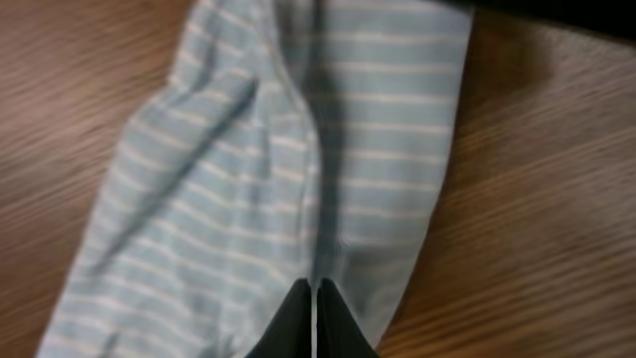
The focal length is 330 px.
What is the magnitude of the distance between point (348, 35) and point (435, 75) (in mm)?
37

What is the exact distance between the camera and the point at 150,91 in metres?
0.12

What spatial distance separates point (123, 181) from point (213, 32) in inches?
2.54

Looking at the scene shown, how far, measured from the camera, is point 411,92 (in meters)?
0.13

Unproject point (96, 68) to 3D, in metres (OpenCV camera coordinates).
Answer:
(-0.083, -0.041, 0.121)

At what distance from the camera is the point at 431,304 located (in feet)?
0.46

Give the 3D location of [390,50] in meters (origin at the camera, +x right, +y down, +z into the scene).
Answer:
(0.028, -0.049, 0.124)

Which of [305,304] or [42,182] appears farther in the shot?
[42,182]

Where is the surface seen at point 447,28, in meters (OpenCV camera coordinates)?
(0.049, -0.057, 0.122)

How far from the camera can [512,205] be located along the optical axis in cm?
13.4

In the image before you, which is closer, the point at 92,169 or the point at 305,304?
the point at 305,304

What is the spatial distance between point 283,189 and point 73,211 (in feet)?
0.28

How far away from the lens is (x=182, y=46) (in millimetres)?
116

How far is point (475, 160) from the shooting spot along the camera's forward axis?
0.13 metres

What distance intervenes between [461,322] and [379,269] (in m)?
0.05

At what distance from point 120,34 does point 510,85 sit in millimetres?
148

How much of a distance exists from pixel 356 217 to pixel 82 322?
122 mm

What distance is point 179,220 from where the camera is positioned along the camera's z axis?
129 millimetres

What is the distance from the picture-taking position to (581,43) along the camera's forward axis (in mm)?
123

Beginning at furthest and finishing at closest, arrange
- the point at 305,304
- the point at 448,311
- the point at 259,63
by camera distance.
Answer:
1. the point at 448,311
2. the point at 259,63
3. the point at 305,304

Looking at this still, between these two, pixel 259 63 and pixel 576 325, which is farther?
pixel 576 325

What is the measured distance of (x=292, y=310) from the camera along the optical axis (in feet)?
0.24

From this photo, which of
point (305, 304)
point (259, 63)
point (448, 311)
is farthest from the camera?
point (448, 311)
